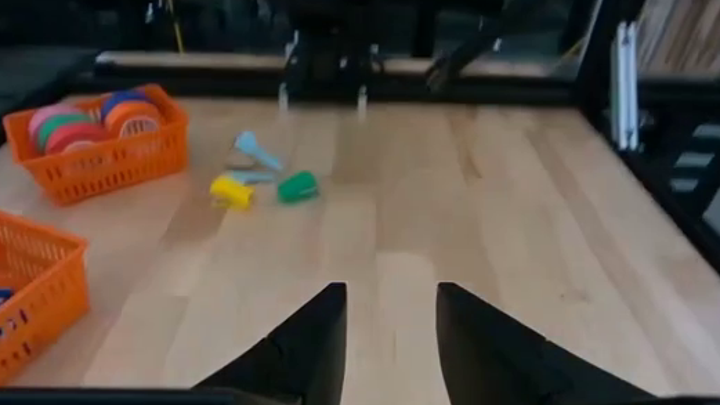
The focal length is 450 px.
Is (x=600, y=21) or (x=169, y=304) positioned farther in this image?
(x=600, y=21)

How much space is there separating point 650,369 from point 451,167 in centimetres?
26.7

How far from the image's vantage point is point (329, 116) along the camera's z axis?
1.931 ft

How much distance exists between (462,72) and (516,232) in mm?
341

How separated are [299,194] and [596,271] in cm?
26.9

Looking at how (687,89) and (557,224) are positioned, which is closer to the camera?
(557,224)

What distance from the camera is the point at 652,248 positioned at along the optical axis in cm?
39.9

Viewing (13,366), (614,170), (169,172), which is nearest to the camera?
(13,366)

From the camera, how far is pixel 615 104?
56.6cm

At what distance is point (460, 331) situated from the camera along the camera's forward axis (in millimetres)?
85

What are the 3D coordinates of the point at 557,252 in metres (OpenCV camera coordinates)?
(0.171, 0.043, 0.389)

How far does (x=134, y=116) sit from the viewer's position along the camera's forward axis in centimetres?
45.7

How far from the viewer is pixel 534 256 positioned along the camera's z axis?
384 millimetres

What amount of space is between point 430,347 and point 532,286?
4.21 inches

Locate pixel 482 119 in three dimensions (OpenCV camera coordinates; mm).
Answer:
(161, -108, 599)

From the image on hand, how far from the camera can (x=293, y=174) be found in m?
0.438

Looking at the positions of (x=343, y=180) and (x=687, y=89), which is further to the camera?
(x=687, y=89)

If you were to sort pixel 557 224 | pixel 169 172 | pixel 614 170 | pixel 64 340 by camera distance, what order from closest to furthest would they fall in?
pixel 64 340, pixel 557 224, pixel 169 172, pixel 614 170

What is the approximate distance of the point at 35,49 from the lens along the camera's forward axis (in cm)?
303.4

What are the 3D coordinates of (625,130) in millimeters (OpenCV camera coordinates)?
(321, -86, 551)

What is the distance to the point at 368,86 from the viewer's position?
2.044 feet

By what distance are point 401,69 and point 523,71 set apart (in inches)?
7.24

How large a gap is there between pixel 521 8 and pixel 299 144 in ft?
1.064
